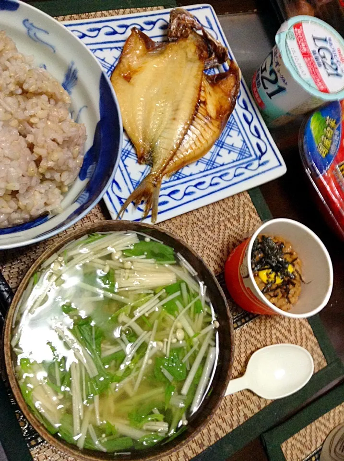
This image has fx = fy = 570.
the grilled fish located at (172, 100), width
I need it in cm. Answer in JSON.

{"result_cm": 9.3}

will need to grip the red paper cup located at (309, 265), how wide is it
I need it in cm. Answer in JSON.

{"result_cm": 7.4}

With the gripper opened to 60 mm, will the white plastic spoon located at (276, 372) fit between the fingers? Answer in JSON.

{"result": true}

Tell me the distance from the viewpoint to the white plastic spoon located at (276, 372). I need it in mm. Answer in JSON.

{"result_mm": 438}

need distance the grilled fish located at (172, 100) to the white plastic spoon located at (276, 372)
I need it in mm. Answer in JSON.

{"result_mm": 223}

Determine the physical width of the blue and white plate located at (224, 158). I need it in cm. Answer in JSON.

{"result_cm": 17.0}

